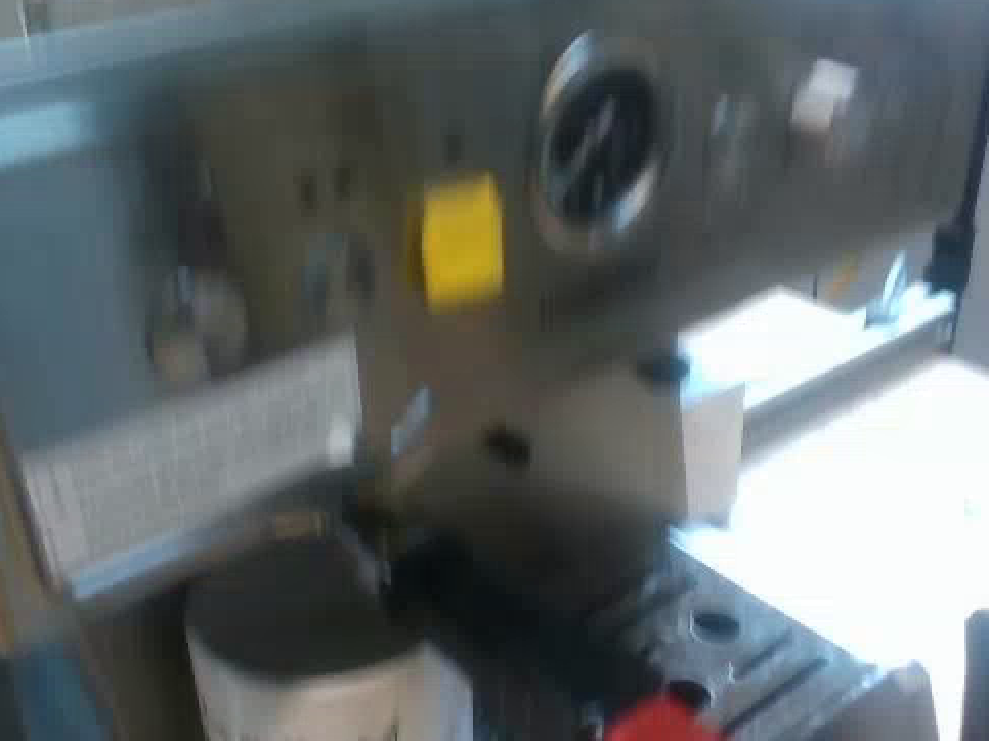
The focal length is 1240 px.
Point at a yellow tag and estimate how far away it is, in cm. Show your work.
Position in the image: (461, 211)
Edges: (458, 180), (464, 301)
Apparent size = √((464 − 458)² + (301 − 180)²) = 121 px
Actual size ≈ 2.5 cm
Distance = focal length × actual size / apparent size = 1240 × 2.5 / 121 = 25.6 cm
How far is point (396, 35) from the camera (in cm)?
22.6
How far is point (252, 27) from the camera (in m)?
0.209
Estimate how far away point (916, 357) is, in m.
0.769
